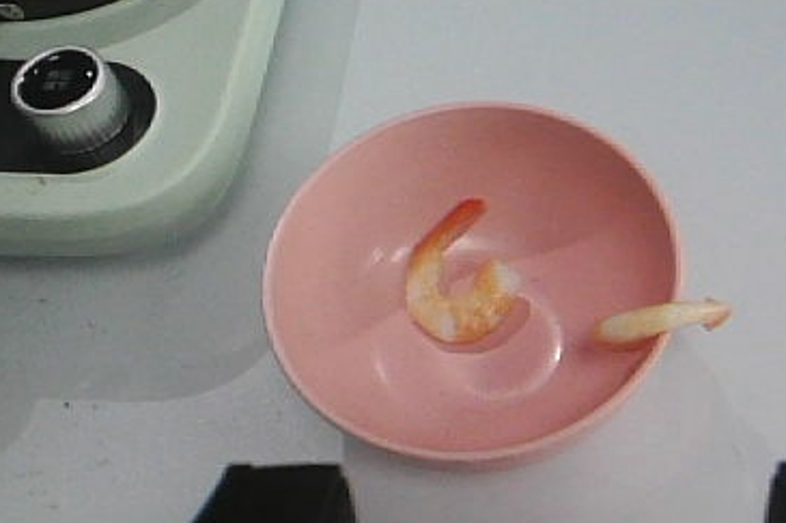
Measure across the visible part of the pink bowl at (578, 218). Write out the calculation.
Actual size ≈ 13.3 cm
Edges: (265, 283), (679, 283)
Apparent size = 679 - 265 = 414 px
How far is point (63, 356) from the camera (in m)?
0.396
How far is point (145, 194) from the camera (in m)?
0.361
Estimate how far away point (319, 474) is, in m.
0.107
